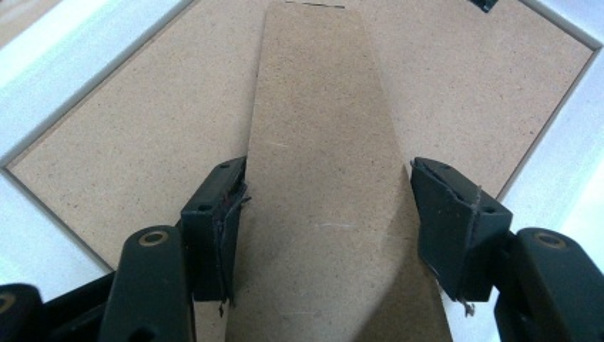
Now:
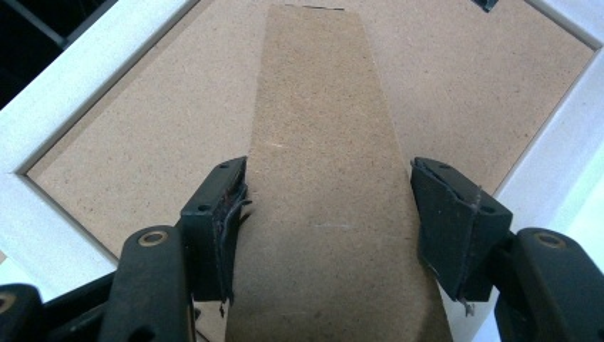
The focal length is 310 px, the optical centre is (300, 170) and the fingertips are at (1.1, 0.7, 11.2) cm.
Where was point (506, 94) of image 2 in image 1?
[509, 92]
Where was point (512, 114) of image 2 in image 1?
[516, 111]
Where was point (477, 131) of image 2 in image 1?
[482, 128]
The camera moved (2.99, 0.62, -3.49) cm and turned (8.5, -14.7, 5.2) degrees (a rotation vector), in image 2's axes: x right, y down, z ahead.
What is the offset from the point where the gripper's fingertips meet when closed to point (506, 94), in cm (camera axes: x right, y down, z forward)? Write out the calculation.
In image 1: (509, 92)
Lens distortion: small
With the camera's turn undone = (509, 92) rotated by (-8.5, 14.7, -5.2) degrees = (633, 100)
Disparity in x = 633 - 506 = 127 px
Pixels from centre = 633 - 300 = 333 px
Depth = (focal length * move right - pixels from centre * move ahead) / disparity = (310 * 2.99 - 333 * (-3.49)) / 127 = (926.9 - (-1162.17)) / 127 = 2089.07 / 127 = 16.4 cm
Right of the camera = (x - centre x) * depth / focal length = (506 - 300) * 16.4 / 310 = 10.9 cm
Down from the camera = (y - centre y) * depth / focal length = (94 - 170) * 16.4 / 310 = -4.0 cm
Offset = (right, down, depth) - fingertips = (10.9, -4.0, 16.4) - (1.1, 0.7, 11.2) = (9.8, -4.7, 5.2) cm
Is that point where the fingertips would close? no
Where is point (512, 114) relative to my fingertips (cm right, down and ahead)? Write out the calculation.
In image 1: (516, 111)
Lens distortion: small
With the camera's turn undone = (516, 111) rotated by (-8.5, 14.7, -5.2) degrees = (649, 121)
Disparity in x = 649 - 512 = 137 px
Pixels from centre = 649 - 300 = 349 px
Depth = (focal length * move right - pixels from centre * move ahead) / disparity = (310 * 2.99 - 349 * (-3.49)) / 137 = (926.9 - (-1218.01)) / 137 = 2144.91 / 137 = 15.7 cm
Right of the camera ~ 10.9 cm
Down from the camera ~ -2.9 cm
Offset = (right, down, depth) - fingertips = (10.9, -2.9, 15.7) - (1.1, 0.7, 11.2) = (9.8, -3.6, 4.5) cm
Is that point where the fingertips would close? no
